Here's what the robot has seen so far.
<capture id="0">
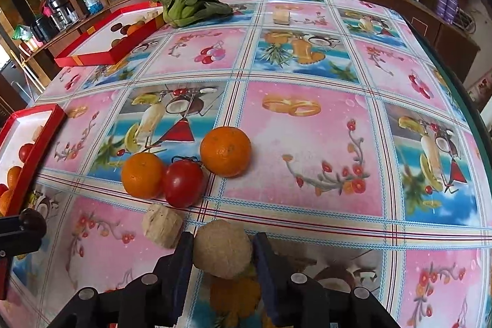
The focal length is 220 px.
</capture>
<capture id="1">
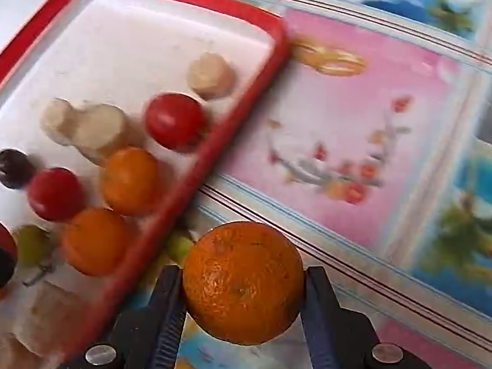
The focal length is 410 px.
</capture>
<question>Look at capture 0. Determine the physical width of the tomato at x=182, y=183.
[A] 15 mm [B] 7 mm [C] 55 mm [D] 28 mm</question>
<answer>D</answer>
